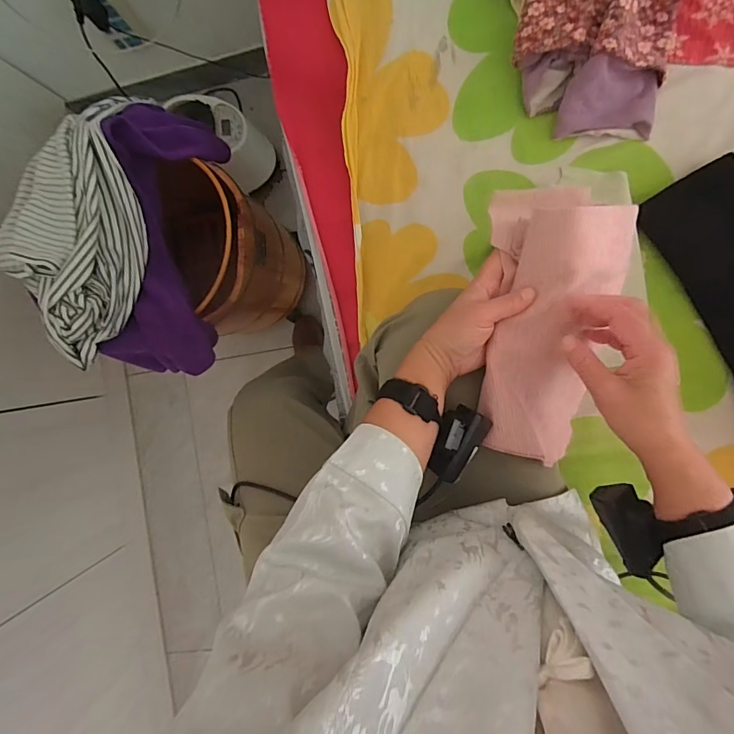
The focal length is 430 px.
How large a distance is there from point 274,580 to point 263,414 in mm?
400

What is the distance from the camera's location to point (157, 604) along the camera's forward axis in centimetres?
119.3

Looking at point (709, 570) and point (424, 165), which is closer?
point (709, 570)

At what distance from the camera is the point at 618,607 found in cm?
25.8

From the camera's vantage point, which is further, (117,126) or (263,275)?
(263,275)

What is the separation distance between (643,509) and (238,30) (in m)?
1.127

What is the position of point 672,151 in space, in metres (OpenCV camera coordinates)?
(0.383, -0.271, 0.513)

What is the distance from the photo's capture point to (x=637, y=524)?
0.347 m

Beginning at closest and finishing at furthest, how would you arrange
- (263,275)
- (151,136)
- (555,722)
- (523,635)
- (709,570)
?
1. (555,722)
2. (523,635)
3. (709,570)
4. (151,136)
5. (263,275)

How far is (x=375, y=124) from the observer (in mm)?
572

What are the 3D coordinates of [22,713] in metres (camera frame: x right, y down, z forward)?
(-0.695, 0.694, 0.922)

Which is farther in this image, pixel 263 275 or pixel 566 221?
pixel 263 275

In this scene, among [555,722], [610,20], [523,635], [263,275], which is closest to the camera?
[555,722]

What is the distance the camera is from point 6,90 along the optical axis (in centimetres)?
89.6

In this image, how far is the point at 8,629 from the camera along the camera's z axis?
93.0 centimetres

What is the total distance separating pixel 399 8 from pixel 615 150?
13.63 inches

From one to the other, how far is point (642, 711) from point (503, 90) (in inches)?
24.47

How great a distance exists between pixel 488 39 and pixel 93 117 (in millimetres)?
542

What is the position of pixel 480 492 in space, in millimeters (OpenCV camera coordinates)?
(121, 131, 464)

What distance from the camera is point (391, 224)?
22.99 inches

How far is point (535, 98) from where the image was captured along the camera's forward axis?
523 millimetres

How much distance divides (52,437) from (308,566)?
38.43 inches

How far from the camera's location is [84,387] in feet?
3.460
